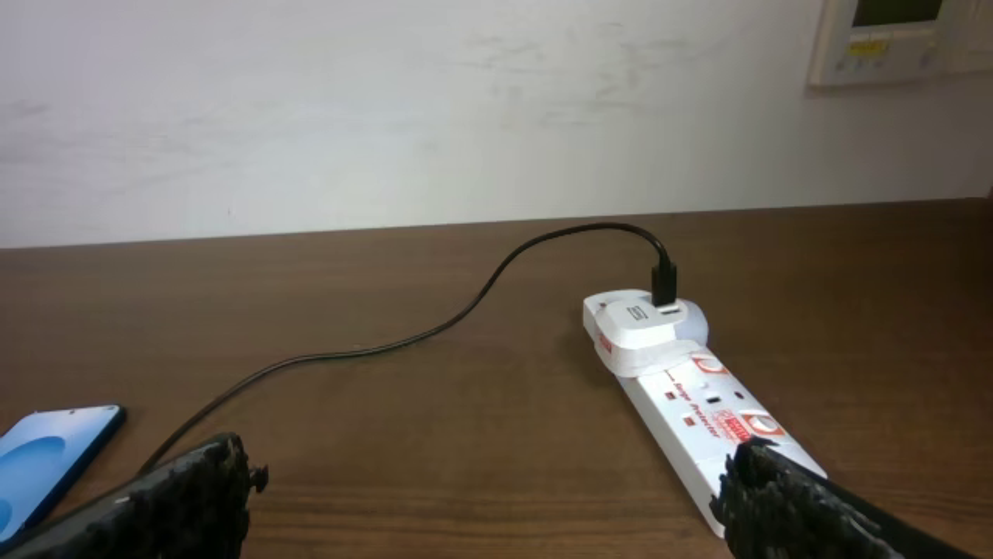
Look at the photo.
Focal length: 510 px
Of the two candidates, the phone and the white adapter, the one nearest the TCP is the white adapter.
